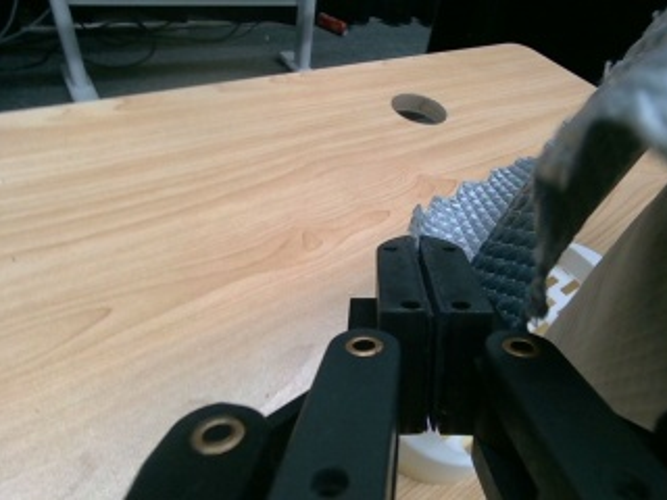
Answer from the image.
> Does the grey cloth @ 511,244 fall at a range of less than 30 cm from the camera? Yes or no?
yes
> What is the distance between the camera and the surface at 613,438? Report lengths in centimetres. No need to be exact.
5 cm
> How far back from the lens is the surface at 3,388? Report lengths in centimetres. No need to be exact.
18 cm
> what depth is the surface at 40,357 at
Report lengths in centimetres. No need to be exact.
19 cm
> Which has the lower depth value, the surface at 36,396 or the surface at 219,51?
the surface at 36,396
> Where along the depth axis is the surface at 461,98, counting from the camera? Report lengths in centimetres. No need to be exact.
41 cm
> distance camera the surface at 46,211
Report lengths in centimetres. No need to be exact.
25 cm
> In three-dimensional space, how far apart are the surface at 46,211 and the grey cloth @ 511,244? Report lengths in centimetres. No need to be exact.
24 cm
